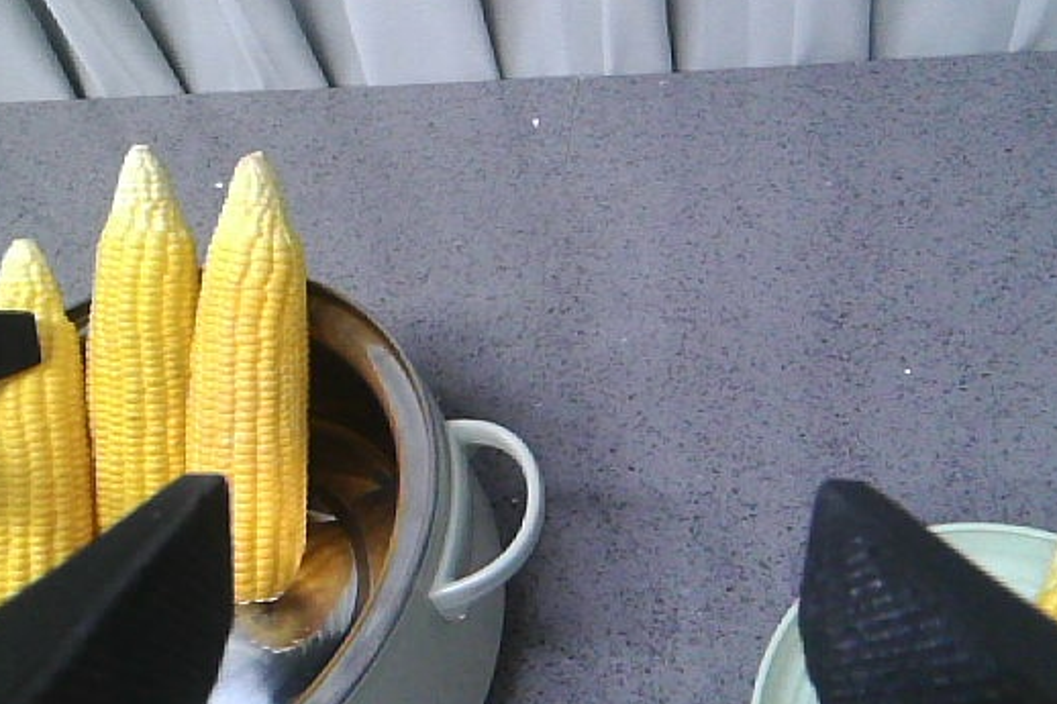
Edge to edge, how wide is the corn seen at (245,431)? 4.5cm
From the image, estimate how long the corn seen at (245,431) really is. 17.7cm
